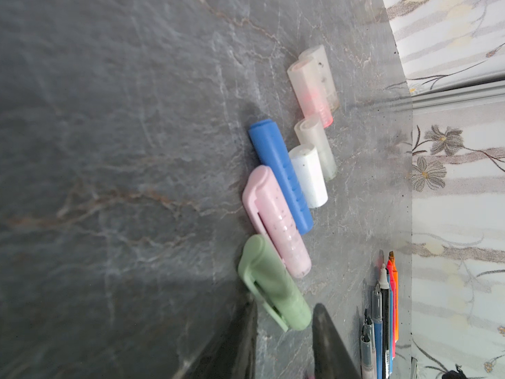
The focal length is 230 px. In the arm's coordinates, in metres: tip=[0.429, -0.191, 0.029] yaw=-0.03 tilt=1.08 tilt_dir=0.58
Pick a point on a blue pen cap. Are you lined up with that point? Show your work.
Blue pen cap: at (267, 139)
Where the gripper would land if it went straight down: (276, 310)
Offset right in the picture ≈ -0.008 m
Offset up in the picture ≈ 0.067 m
Picture right, in the arm's axes = (cos(yaw), sin(yaw)) = (cos(-0.03), sin(-0.03)) = (1.000, -0.030)
Picture up, in the arm's axes = (-sin(yaw), cos(yaw)) = (0.030, 1.000)
Move = offset right * picture right + offset up * picture up = -0.008 * (1.000, -0.030) + 0.067 * (0.030, 1.000) = (-0.006, 0.067) m
New position = tip + move = (0.429, -0.191) + (-0.006, 0.067) = (0.423, -0.124) m
Distance to move = sqrt((-0.006)^2 + 0.067^2) = 0.067 m
Lined up (within 0.02 m)? 0.067 >= 0.02, so no
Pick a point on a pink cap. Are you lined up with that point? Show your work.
Pink cap: at (264, 203)
Where the gripper would land if it went straight down: (276, 310)
Offset right in the picture ≈ -0.007 m
Offset up in the picture ≈ 0.043 m
Picture right, in the arm's axes = (cos(yaw), sin(yaw)) = (cos(-0.03), sin(-0.03)) = (1.000, -0.030)
Picture up, in the arm's axes = (-sin(yaw), cos(yaw)) = (0.030, 1.000)
Move = offset right * picture right + offset up * picture up = -0.007 * (1.000, -0.030) + 0.043 * (0.030, 1.000) = (-0.006, 0.043) m
New position = tip + move = (0.429, -0.191) + (-0.006, 0.043) = (0.423, -0.148) m
Distance to move = sqrt((-0.006)^2 + 0.043^2) = 0.043 m
Lined up (within 0.02 m)? 0.043 >= 0.02, so no
